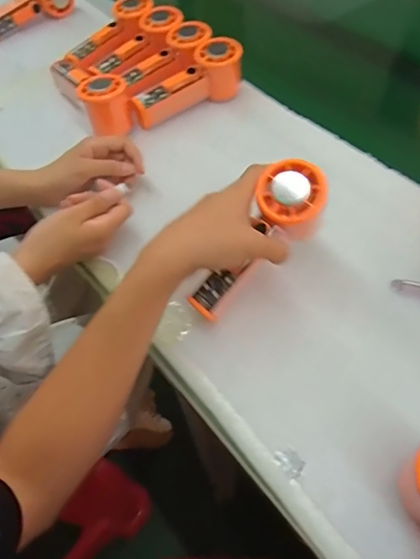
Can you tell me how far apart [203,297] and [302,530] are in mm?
189

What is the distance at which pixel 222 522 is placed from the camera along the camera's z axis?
98.0 centimetres

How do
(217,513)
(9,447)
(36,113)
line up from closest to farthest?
(9,447)
(36,113)
(217,513)

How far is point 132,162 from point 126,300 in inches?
8.60

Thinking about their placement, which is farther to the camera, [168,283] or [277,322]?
[277,322]

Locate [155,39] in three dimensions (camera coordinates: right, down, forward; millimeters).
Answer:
(-76, -337, 627)

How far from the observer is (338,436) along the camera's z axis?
0.367 m

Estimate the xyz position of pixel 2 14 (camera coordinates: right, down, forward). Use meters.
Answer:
(-0.329, -0.421, 0.709)

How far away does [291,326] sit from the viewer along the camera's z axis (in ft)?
1.329

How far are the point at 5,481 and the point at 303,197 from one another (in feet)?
1.008

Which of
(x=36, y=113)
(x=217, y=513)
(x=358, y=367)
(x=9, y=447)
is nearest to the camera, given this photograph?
(x=9, y=447)

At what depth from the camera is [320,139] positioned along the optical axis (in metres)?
0.573

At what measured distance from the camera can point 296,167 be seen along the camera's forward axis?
375 mm

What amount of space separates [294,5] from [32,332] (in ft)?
3.158

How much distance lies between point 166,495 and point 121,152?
0.861m

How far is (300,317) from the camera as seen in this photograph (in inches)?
16.03

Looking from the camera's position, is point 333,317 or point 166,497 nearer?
point 333,317

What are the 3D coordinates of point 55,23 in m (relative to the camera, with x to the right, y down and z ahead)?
(-0.251, -0.418, 0.728)

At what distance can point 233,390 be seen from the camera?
15.03 inches

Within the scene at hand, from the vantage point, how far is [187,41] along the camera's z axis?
58.7 cm

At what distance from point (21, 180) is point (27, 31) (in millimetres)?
406

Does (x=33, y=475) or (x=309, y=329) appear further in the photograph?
(x=309, y=329)

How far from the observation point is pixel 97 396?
0.345 meters
